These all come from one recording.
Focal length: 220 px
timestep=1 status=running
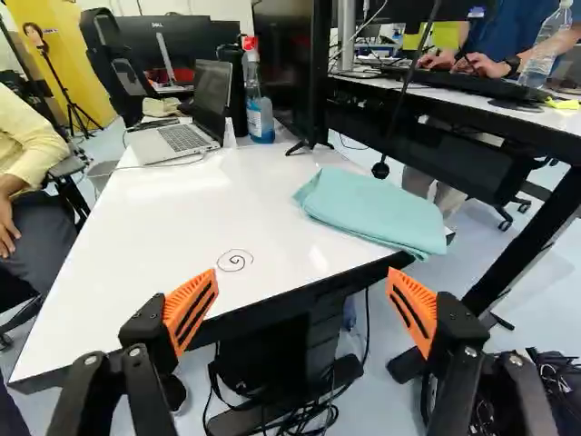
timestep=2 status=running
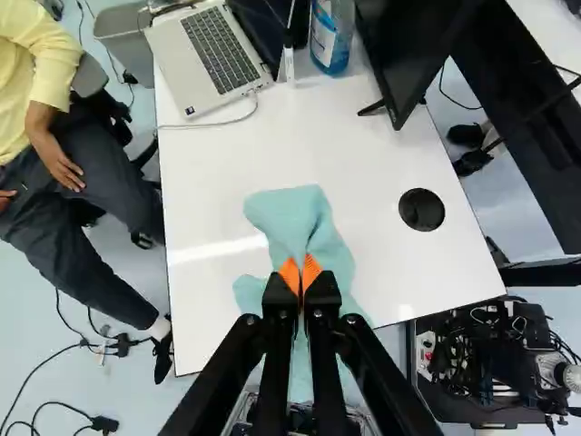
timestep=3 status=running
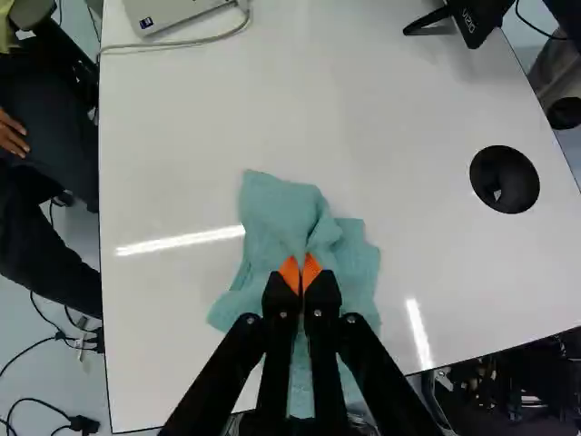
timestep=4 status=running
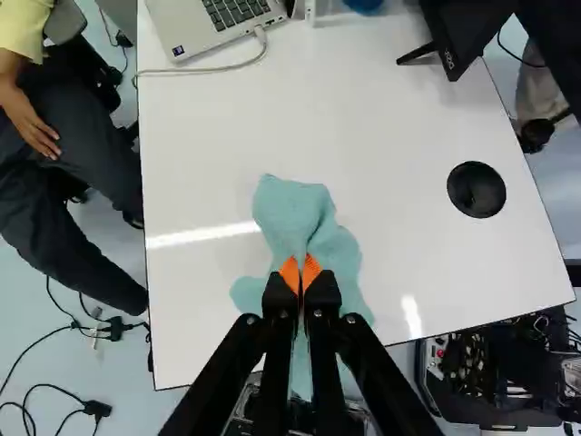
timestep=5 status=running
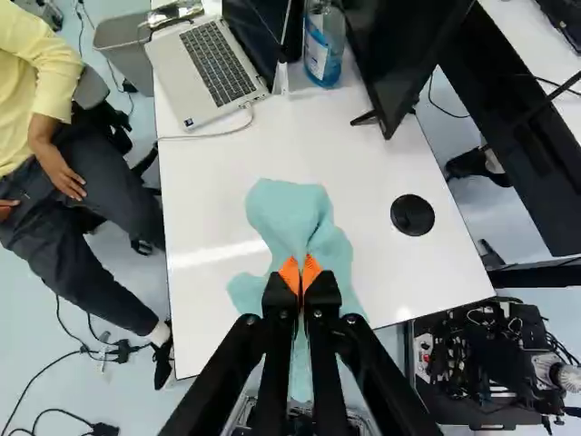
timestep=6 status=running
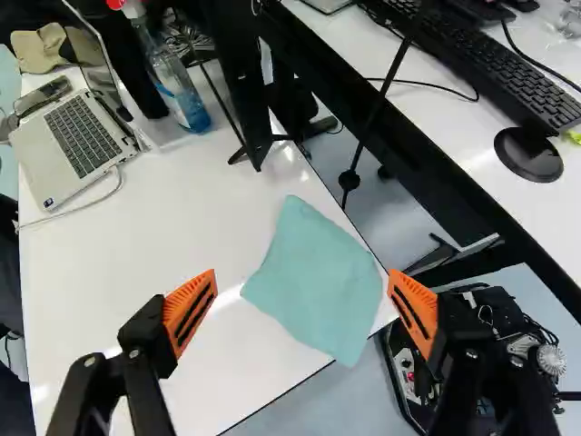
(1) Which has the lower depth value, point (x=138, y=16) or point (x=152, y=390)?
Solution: point (x=152, y=390)
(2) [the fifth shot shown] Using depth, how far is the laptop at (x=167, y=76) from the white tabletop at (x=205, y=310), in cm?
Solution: about 55.8 cm
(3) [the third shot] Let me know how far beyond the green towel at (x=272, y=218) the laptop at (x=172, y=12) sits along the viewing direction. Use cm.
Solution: about 8.3 cm
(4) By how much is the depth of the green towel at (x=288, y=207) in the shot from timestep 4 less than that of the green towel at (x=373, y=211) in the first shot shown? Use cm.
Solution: 19.9 cm
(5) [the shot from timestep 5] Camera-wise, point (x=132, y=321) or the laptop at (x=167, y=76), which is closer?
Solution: the laptop at (x=167, y=76)
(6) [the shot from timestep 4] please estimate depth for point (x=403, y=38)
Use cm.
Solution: about 37.4 cm
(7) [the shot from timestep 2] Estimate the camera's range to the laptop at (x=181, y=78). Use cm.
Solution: about 49.2 cm
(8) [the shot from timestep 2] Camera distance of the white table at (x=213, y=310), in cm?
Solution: about 38.5 cm
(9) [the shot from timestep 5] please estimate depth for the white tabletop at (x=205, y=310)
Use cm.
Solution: about 40.1 cm
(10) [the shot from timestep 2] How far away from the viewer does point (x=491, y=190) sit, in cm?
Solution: about 126.4 cm
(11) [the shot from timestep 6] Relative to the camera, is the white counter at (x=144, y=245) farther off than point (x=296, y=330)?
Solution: yes
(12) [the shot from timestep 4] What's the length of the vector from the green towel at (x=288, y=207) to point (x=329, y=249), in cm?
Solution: about 5.4 cm
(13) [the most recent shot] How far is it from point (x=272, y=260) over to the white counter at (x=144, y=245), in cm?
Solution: about 24.6 cm
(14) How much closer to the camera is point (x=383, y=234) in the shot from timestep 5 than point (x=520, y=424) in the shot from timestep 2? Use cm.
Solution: 48.0 cm
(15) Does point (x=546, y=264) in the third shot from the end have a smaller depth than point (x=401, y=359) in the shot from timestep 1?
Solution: yes
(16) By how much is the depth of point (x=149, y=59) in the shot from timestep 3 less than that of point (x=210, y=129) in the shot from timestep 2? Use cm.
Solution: 17.4 cm
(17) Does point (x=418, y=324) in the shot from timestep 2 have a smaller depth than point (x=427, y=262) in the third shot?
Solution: no
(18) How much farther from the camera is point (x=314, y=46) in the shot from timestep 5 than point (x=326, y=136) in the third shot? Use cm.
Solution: 17.9 cm
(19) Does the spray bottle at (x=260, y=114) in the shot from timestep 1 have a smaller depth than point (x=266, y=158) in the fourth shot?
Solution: no
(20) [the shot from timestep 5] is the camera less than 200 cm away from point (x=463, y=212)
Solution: yes
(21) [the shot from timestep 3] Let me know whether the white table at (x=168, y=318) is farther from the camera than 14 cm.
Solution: yes
